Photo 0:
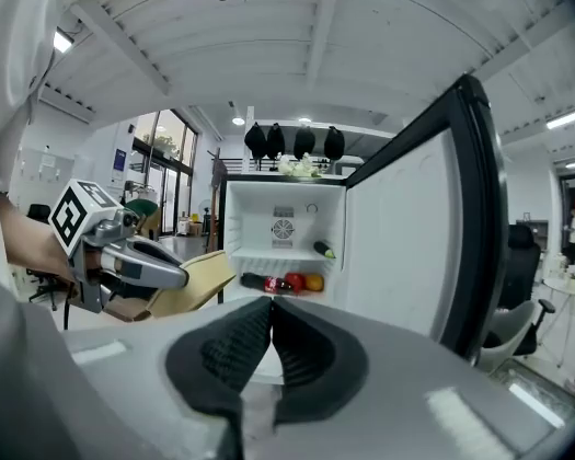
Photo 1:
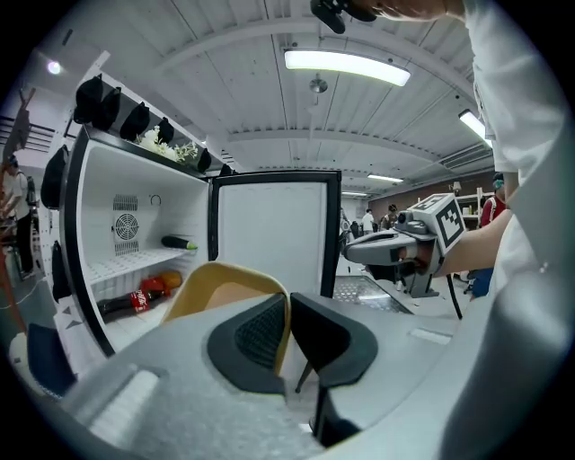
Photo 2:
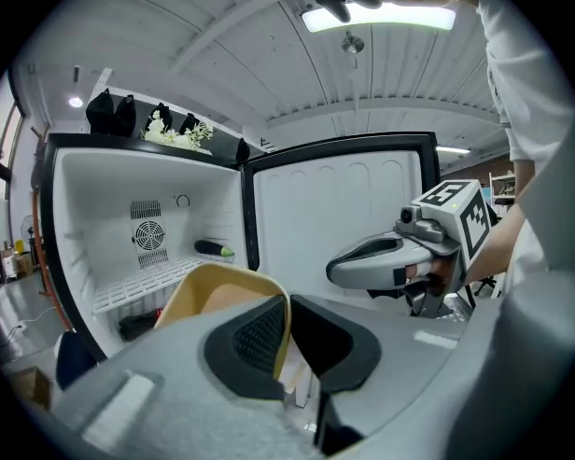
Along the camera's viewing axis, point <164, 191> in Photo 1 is 42 centimeters out.
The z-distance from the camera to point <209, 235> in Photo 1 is 44 centimeters.
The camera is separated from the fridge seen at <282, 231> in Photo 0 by 71 centimeters.
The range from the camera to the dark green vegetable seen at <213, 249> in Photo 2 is 40 centimeters.
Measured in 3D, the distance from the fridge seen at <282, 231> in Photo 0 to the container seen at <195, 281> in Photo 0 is 54 centimeters.
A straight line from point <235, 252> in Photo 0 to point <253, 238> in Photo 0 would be 13 centimeters long.
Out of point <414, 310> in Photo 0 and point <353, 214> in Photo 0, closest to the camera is point <414, 310> in Photo 0.
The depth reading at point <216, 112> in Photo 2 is 180 centimeters.
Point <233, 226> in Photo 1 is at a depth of 43 centimeters.
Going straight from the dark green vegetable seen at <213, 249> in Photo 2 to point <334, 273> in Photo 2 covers 38 centimeters.
